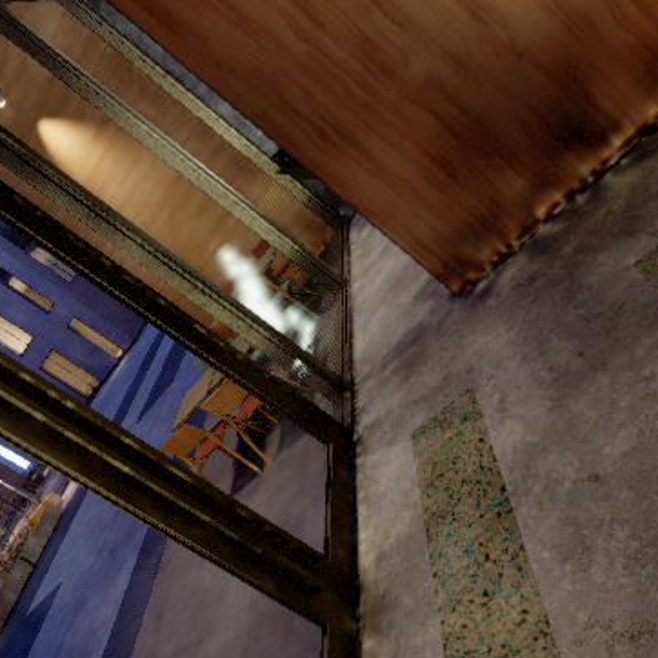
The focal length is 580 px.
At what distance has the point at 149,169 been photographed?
7939 millimetres

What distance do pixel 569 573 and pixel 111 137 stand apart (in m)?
7.52

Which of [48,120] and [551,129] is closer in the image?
[551,129]

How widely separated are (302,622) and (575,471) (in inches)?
71.3

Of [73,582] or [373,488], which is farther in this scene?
[73,582]

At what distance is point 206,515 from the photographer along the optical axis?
2641 millimetres

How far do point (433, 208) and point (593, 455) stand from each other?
205 cm

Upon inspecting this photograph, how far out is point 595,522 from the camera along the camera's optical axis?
7.79 feet

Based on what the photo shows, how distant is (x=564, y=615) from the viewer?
2.21m

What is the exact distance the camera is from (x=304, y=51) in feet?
11.9

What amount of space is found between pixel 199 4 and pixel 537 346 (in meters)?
2.76

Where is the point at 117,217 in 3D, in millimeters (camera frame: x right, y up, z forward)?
(-1538, 796, 4077)

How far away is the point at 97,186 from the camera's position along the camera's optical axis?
26.4 ft

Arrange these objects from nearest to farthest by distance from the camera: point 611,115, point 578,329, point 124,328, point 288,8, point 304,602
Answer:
point 304,602 → point 578,329 → point 288,8 → point 611,115 → point 124,328

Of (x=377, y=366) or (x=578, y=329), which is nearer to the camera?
(x=578, y=329)

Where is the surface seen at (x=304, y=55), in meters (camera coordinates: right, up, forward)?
(-0.18, 1.63, 3.63)

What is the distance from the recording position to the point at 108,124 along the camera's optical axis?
764 cm

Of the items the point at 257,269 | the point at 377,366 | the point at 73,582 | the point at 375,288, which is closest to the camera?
the point at 377,366

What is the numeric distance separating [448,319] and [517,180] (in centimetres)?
100

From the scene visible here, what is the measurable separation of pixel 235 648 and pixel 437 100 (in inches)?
147

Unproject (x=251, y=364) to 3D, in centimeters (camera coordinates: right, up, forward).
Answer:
(-56, -26, 400)

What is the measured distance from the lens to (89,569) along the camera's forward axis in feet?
31.8

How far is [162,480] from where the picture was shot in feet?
8.94
